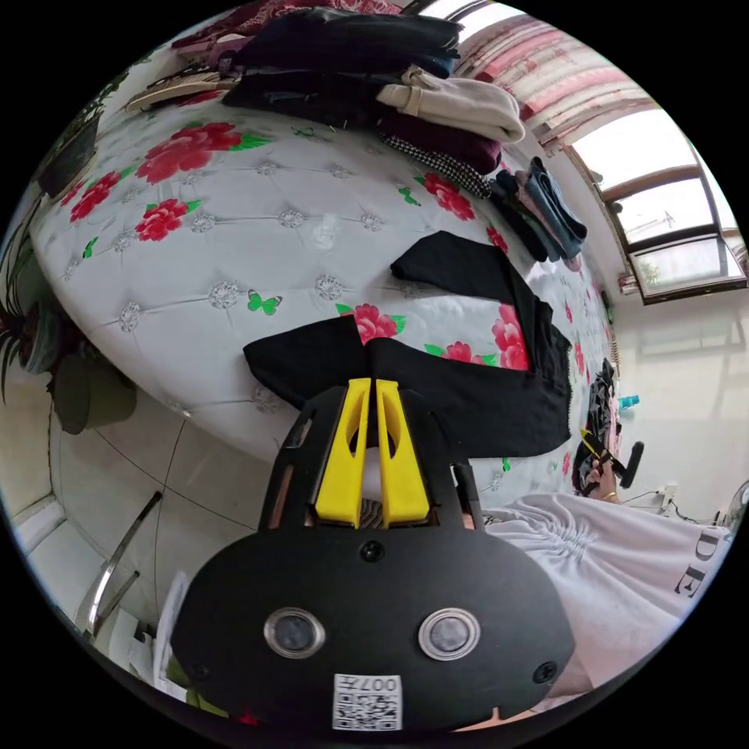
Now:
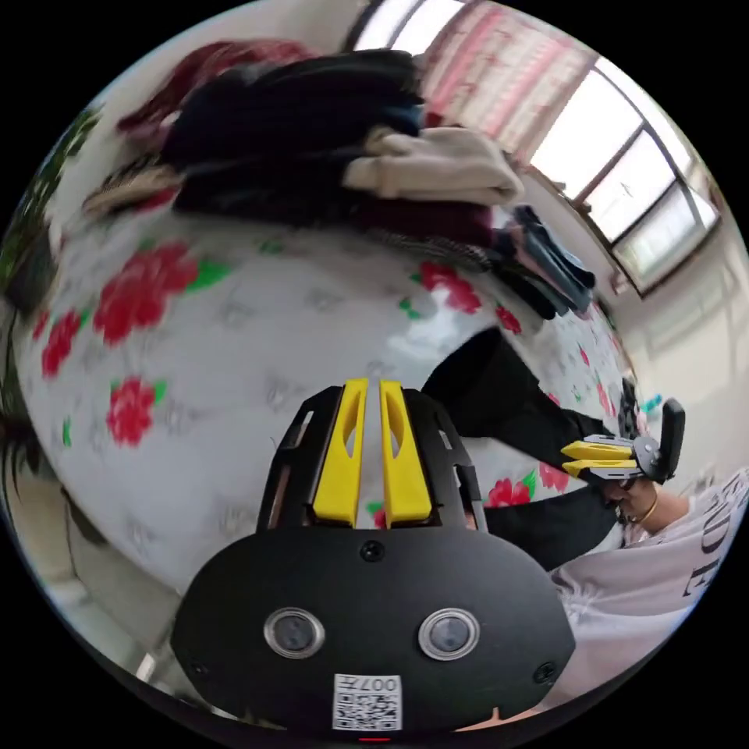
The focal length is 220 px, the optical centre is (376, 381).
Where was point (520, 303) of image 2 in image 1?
[513, 237]
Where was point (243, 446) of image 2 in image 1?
[254, 240]
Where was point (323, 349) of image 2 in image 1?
[332, 197]
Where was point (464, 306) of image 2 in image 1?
[458, 212]
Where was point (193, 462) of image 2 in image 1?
[207, 247]
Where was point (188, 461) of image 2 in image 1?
[204, 247]
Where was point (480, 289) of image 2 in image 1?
[477, 208]
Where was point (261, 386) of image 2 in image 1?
[279, 208]
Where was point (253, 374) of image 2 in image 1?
[274, 200]
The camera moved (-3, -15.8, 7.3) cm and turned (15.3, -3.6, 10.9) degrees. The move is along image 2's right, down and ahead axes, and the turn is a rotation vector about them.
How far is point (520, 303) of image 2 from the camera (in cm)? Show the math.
Match in image 1: (513, 237)
Lens distortion: too large to triangulate
Estimated depth ≈ 55.1 cm
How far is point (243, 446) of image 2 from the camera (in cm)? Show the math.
Match in image 1: (254, 240)
Lens distortion: too large to triangulate
Estimated depth ≈ 20.8 cm
